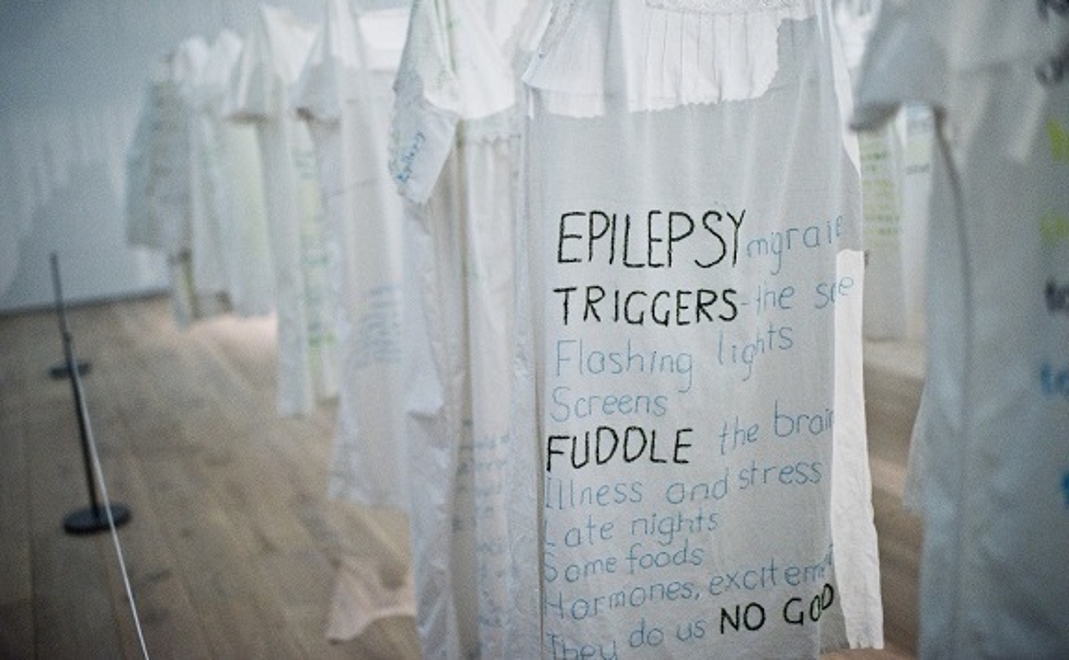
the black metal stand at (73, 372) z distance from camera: 3.69 m
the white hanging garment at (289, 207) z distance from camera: 3.76 m
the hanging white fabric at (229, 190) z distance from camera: 4.57 m
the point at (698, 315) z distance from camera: 2.53 m
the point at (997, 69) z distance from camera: 2.07 m
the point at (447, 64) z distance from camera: 2.72 m
